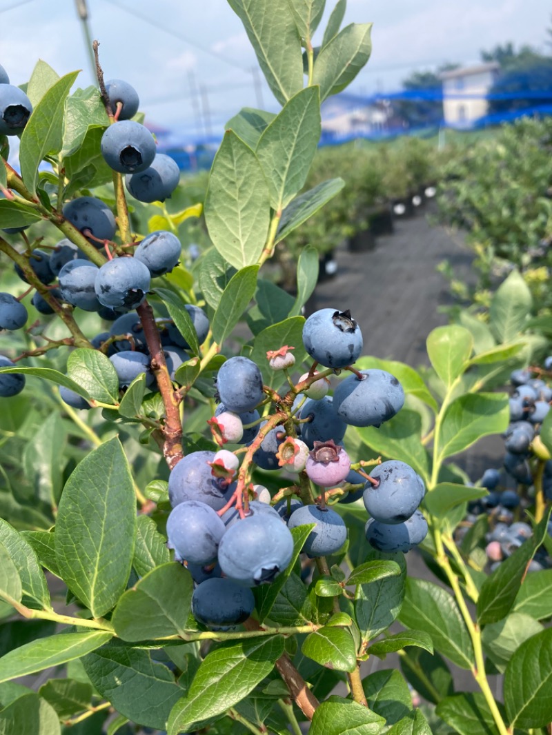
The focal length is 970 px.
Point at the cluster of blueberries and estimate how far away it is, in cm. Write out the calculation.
Pixel: (308, 447)
Endpoints: (193, 611), (361, 335)
Size in pixels = sqrt((361 - 193)**2 + (611 - 335)**2) = 323 px
Actual size ~ 7.5 cm
Distance from the camera = focal length * actual size / size in pixels = 970 * 7.5 / 323 = 22.5 cm
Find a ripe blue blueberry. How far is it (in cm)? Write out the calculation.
Pixel: (256, 549)
Endpoints: (223, 571), (287, 527)
Size in pixels = sqrt((287 - 223)**2 + (571 - 527)**2) = 78 px
Actual size ~ 1.6 cm
Distance from the camera = focal length * actual size / size in pixels = 970 * 1.6 / 78 = 19.9 cm
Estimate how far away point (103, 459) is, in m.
0.22
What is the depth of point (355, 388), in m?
0.23
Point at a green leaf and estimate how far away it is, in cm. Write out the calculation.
Pixel: (98, 527)
Endpoints: (92, 614), (105, 442)
Size in pixels = sqrt((105 - 92)**2 + (614 - 442)**2) = 172 px
Actual size ~ 3.9 cm
Distance from the camera = focal length * actual size / size in pixels = 970 * 3.9 / 172 = 22.0 cm
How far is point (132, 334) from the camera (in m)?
0.28
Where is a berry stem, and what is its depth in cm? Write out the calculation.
Pixel: (164, 387)
Endpoints: (145, 300), (177, 462)
Size in pixels = sqrt((177 - 145)**2 + (462 - 300)**2) = 165 px
Actual size ~ 4.4 cm
Distance from the camera = focal length * actual size / size in pixels = 970 * 4.4 / 165 = 25.9 cm
